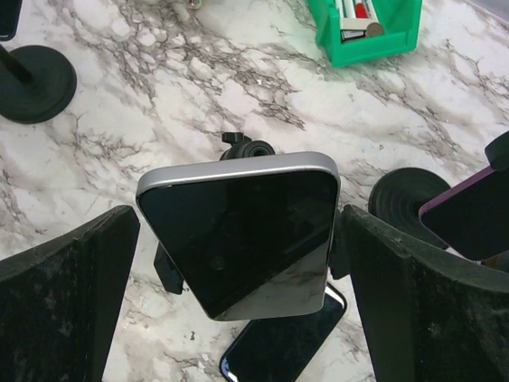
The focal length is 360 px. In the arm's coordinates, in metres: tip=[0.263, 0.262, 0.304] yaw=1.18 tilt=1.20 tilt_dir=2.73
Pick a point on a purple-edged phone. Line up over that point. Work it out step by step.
Purple-edged phone: pixel (492, 209)
Going straight down, the gripper lands at: (236, 213)
Error right in the image ≈ 0.183 m
Error up in the image ≈ 0.020 m
Image right, in the arm's axes = (cos(yaw), sin(yaw)) = (cos(1.18), sin(1.18)) = (0.381, 0.925)
Image up, in the arm's axes = (-sin(yaw), cos(yaw)) = (-0.925, 0.381)
Move = error right × image right + error up × image up = 0.183 × (0.381, 0.925) + 0.020 × (-0.925, 0.381) = (0.051, 0.177) m
Goal = tip + move = (0.263, 0.262) + (0.051, 0.177) = (0.314, 0.439) m
Length of the move = √(0.051² + 0.177²) = 0.184 m
Lined up to begin with (within 0.02 m)? 0.184 ≥ 0.02, so no
